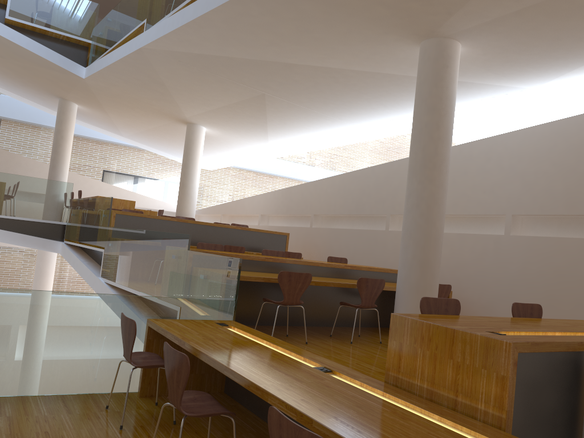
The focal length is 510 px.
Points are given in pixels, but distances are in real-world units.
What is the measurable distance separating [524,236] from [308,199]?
4883mm

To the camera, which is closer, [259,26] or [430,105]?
[430,105]

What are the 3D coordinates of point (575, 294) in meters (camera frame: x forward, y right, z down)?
(5.59, 3.13, 0.84)

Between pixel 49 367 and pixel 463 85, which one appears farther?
pixel 463 85

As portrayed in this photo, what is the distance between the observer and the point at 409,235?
205 inches

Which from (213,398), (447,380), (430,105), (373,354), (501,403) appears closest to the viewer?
(501,403)

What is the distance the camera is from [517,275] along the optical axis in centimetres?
620

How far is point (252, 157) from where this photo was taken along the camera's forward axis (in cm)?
1297

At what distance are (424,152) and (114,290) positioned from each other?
4587 millimetres

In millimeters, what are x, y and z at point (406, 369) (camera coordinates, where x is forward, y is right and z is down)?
(2696, 610, 804)

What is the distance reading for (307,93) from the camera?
26.0 ft

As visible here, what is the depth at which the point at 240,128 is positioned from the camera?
10781 millimetres

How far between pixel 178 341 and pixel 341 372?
3.80ft

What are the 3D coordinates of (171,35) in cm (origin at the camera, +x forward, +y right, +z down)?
(650, -154, -236)

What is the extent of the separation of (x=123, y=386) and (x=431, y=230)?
10.5ft

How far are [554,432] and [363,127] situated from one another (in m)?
7.26

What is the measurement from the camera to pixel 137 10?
778cm

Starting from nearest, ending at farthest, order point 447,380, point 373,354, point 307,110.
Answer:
point 447,380 → point 373,354 → point 307,110

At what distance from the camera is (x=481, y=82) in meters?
6.42

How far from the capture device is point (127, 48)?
776 cm

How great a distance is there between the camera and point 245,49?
6.59 meters

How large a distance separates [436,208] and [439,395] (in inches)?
115

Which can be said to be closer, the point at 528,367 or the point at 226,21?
the point at 528,367
